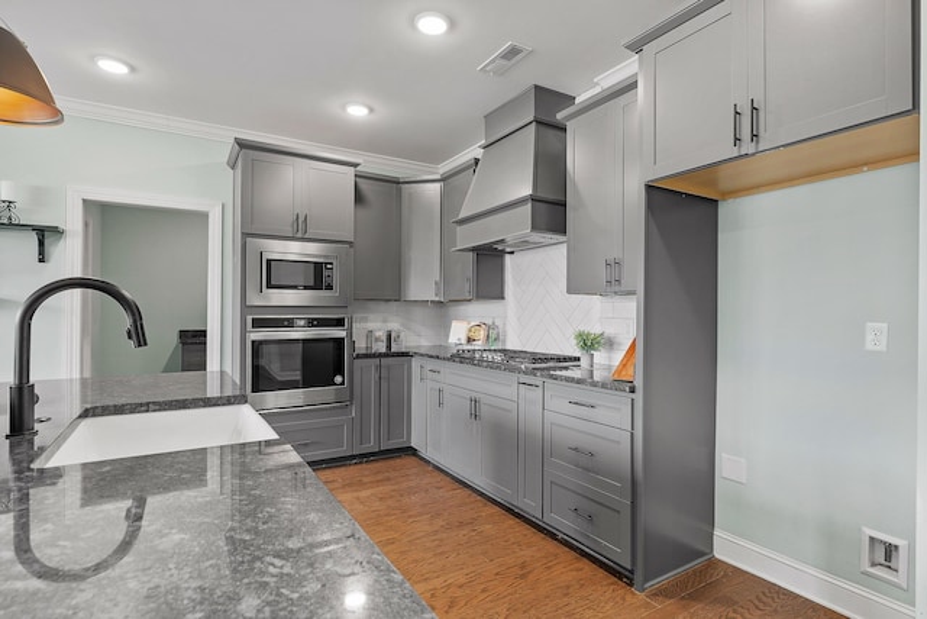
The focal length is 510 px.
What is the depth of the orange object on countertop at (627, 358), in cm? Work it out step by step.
Endpoints: (632, 339), (627, 382)
Physical span ≈ 21.8 cm
Apparent span = √((632 − 627)² + (382 − 339)²) = 43 px
Distance from the camera = focal length × physical span / apparent span = 510 × 21.8 / 43 = 258.6 cm
